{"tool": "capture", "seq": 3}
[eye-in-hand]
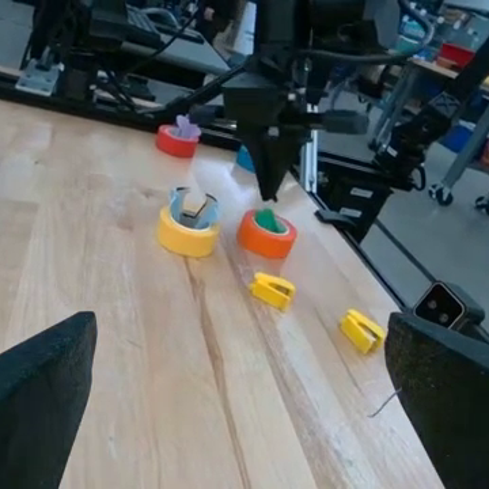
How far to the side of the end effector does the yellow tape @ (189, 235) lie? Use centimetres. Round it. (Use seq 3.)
2 cm to the left

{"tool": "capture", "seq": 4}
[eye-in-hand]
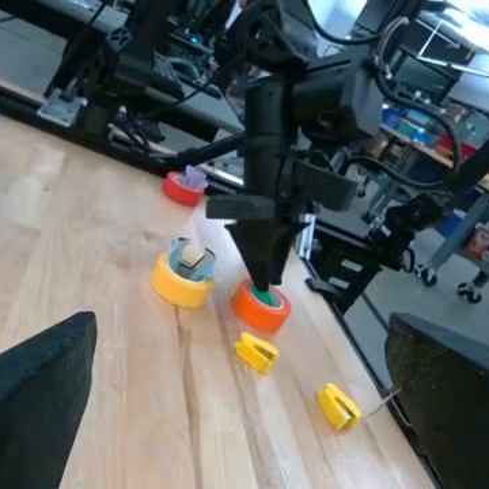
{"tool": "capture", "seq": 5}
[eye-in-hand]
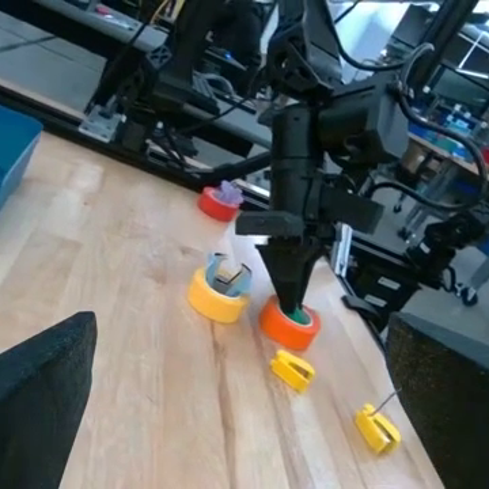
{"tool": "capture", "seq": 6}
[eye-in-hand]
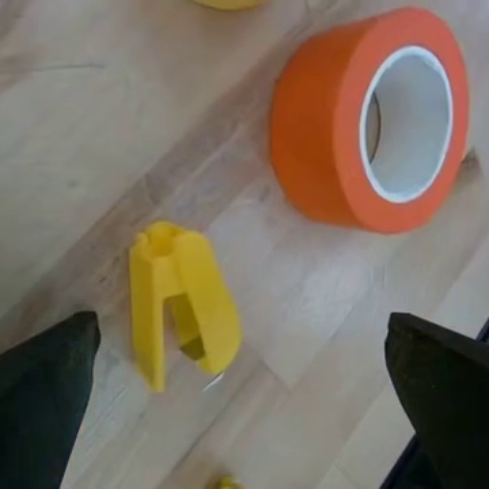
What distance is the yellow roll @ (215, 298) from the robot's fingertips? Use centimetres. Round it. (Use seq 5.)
About 32 cm

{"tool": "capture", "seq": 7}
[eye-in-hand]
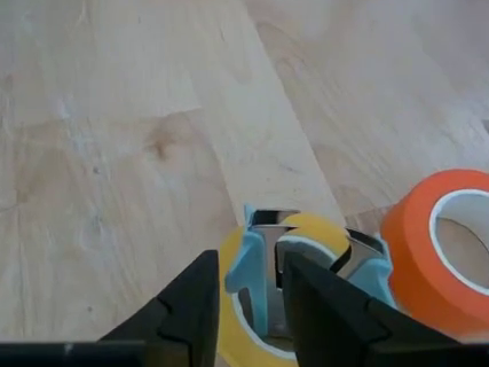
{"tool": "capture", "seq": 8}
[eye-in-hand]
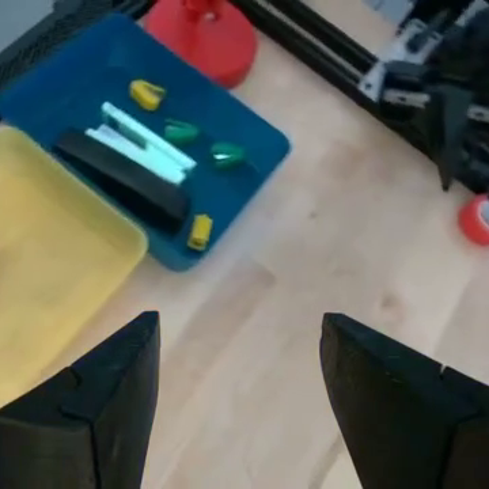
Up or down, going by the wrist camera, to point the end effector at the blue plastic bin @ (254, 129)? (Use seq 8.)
Up

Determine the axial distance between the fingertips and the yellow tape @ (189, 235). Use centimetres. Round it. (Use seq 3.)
About 30 cm

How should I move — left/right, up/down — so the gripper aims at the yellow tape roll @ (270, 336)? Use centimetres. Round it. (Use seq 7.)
1 cm to the right, 3 cm down

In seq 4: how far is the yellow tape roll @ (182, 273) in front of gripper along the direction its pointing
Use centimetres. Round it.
About 31 cm

